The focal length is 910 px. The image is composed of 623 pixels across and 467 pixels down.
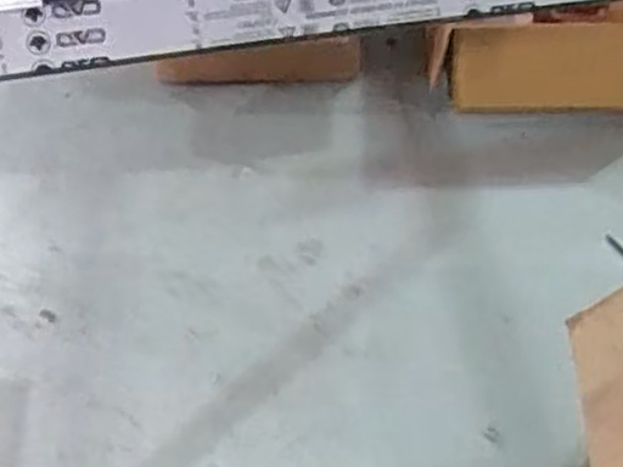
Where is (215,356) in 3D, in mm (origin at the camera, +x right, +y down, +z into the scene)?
(-167, 216, 1623)

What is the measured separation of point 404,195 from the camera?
5.846 ft

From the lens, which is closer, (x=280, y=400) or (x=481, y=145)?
(x=280, y=400)

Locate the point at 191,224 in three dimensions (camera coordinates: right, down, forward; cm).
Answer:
(-24.0, -1.9, 183.8)

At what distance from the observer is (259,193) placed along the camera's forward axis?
185.7cm

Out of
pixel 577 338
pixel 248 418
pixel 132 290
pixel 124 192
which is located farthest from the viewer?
pixel 124 192

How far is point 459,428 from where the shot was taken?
1463 mm

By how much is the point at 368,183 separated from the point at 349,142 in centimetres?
12.2

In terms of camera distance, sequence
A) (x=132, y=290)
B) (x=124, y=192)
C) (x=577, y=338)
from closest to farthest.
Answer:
(x=577, y=338) < (x=132, y=290) < (x=124, y=192)

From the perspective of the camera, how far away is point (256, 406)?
151.5 cm

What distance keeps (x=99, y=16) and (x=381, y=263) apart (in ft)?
3.548

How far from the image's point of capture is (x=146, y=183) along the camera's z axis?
1944 millimetres

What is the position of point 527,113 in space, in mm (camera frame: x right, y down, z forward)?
(460, -255, 1906)

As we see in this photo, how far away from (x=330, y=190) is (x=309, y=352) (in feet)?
1.250

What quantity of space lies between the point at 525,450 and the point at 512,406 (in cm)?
7.6

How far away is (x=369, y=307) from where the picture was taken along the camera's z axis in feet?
5.344

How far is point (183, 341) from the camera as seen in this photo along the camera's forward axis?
1653 mm

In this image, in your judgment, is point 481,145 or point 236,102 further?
point 236,102

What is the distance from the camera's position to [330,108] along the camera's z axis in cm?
198.6

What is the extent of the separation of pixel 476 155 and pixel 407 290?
349 mm

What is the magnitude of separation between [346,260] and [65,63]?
1080 millimetres

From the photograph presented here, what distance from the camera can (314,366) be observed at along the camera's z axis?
1.554m

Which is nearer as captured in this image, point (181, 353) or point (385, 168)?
point (181, 353)
